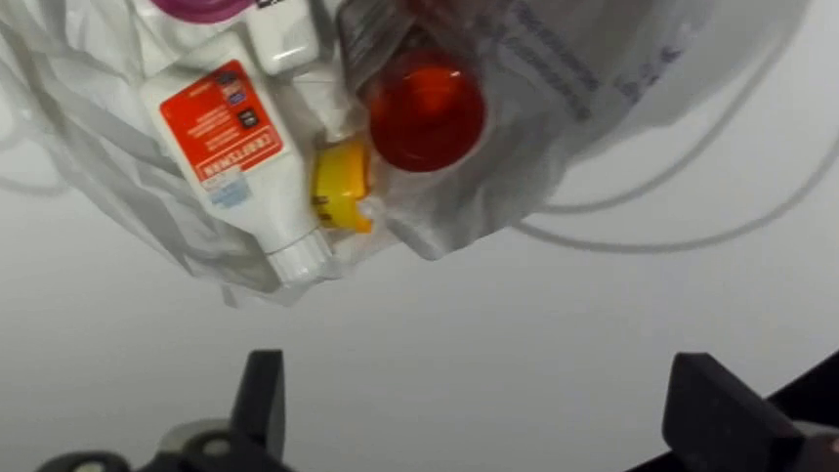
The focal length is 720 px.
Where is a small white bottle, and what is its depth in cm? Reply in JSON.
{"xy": [216, 113], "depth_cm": 32.5}
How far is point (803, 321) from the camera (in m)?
0.547
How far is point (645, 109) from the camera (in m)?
0.395
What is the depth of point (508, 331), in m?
0.523
